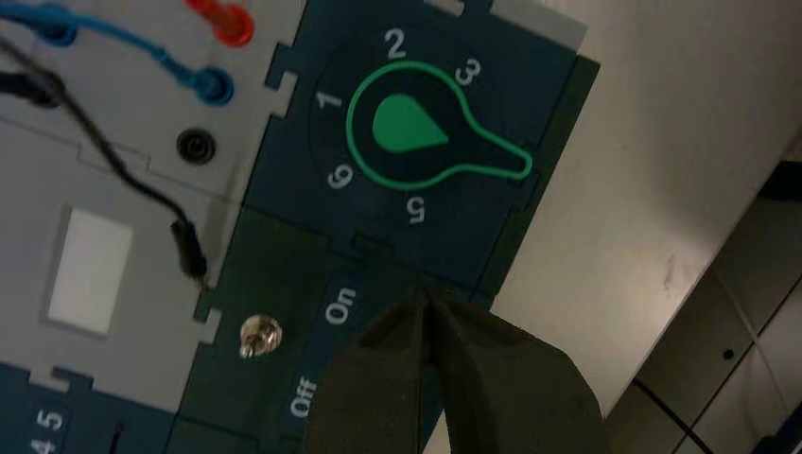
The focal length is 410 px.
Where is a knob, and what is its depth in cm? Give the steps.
Position in the image: (407, 126)
Edges: (387, 187), (467, 106)
Span in the image = √((467 - 387)² + (187 - 106)²) = 114 px
Real span ≈ 3.8 cm
Distance from the camera = focal length · real span / span in the image = 410 · 3.8 / 114 = 13.7 cm
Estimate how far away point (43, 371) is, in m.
0.172
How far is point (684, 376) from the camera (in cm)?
38.5
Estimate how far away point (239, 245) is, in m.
0.163
